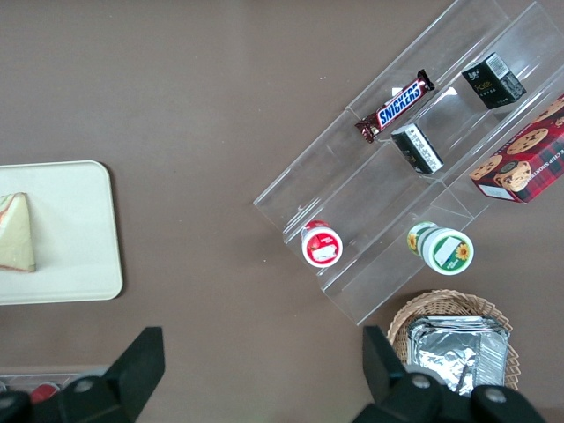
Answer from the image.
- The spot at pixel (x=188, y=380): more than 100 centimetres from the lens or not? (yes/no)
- no
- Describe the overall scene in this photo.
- A brownish-grey tabletop is seen from above, with a clear divided organizer holding packaged snacks, small boxes and round containers. A pale tray with a wedge-shaped sandwich sits on the left, and a wicker basket with a silver foil package is at the lower right. Black gripper parts show along the bottom edge.
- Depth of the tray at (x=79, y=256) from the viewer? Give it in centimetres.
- 63.8 centimetres
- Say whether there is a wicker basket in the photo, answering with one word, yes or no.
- Yes
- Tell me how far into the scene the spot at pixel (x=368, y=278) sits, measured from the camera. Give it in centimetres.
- 59.5 centimetres
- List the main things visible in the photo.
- There is a pale tray with a sandwich wedge, a clear divided organizer, a wrapped chocolate bar, two small dark boxes, a red plaid cookie box, two round white containers, a wicker basket, a silver foil package and black gripper parts.
